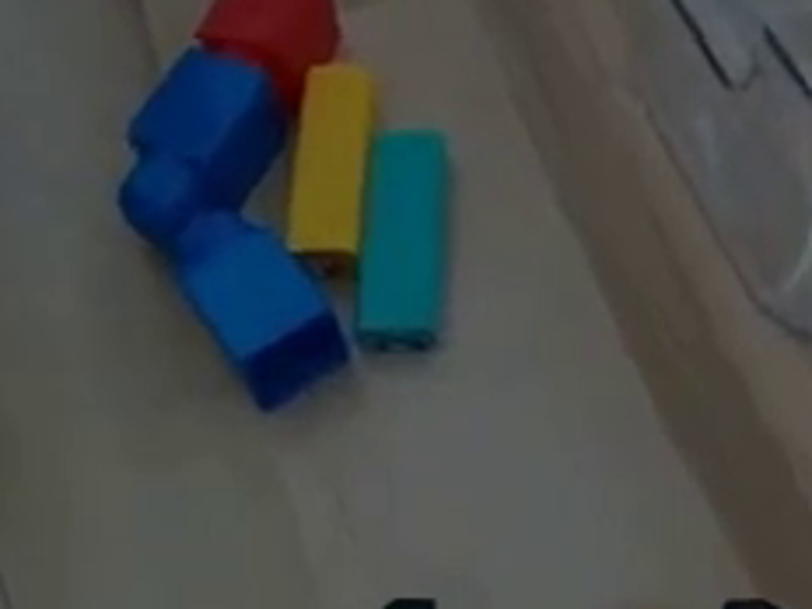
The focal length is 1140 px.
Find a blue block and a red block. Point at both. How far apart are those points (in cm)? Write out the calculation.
Blue block: at (208, 131), depth ≈ 35.4 cm
Red block: at (271, 26), depth ≈ 37.2 cm
Offset in the image plane ≈ 4.3 cm
Depth offset = 37.2 - 35.4 = 1.8 cm
Distance = √(offset in the image plane² + depth offset²) = √(4.3² + 1.8²) = 4.7 cm
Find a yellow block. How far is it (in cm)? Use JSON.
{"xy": [341, 82], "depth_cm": 37.9}
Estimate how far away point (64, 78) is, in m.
0.411
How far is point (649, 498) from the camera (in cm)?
32.6
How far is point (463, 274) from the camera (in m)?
0.362
